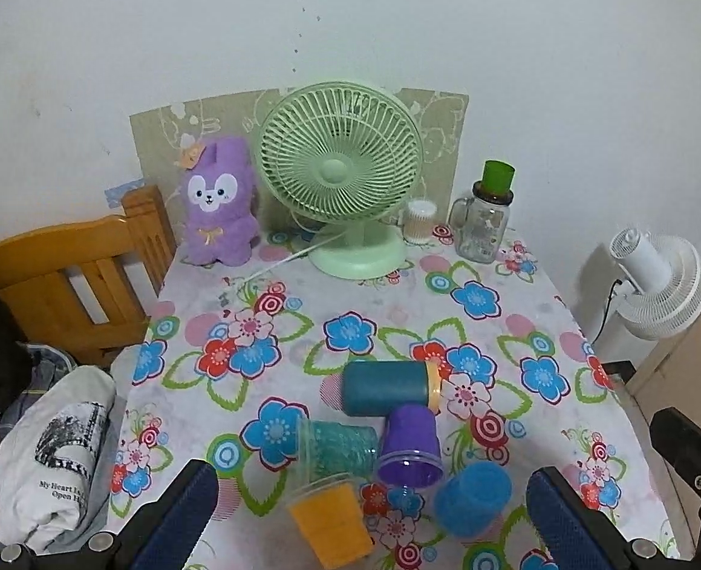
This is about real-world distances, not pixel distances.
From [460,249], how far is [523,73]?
1.240ft

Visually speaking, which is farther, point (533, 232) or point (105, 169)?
point (533, 232)

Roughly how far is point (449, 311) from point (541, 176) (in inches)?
16.32

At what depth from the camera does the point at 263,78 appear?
54.9 centimetres

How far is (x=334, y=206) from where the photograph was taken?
497 millimetres

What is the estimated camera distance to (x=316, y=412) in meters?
0.430

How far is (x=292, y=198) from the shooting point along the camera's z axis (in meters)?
0.521

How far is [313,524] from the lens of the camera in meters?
0.279

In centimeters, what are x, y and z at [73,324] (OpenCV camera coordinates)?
(-71.9, 6.2, 76.6)

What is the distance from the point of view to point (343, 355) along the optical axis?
1.639ft

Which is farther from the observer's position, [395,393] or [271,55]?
[271,55]

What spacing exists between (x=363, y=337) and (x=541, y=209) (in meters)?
0.551

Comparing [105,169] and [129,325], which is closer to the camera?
[105,169]

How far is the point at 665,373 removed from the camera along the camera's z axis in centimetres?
106.8

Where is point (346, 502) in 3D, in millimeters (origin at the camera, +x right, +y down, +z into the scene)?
(-6, 194, 293)

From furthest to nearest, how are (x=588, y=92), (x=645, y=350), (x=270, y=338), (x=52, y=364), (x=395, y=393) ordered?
(x=645, y=350)
(x=52, y=364)
(x=588, y=92)
(x=270, y=338)
(x=395, y=393)

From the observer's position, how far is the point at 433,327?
1.780 ft

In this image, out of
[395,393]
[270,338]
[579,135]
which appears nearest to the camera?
[395,393]

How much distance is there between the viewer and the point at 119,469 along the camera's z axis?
14.03 inches

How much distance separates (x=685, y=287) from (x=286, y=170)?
0.863m

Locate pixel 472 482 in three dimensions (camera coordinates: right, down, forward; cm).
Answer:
(11.0, 17.5, 28.7)

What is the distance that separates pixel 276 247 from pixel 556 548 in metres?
0.672

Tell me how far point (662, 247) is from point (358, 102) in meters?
0.832
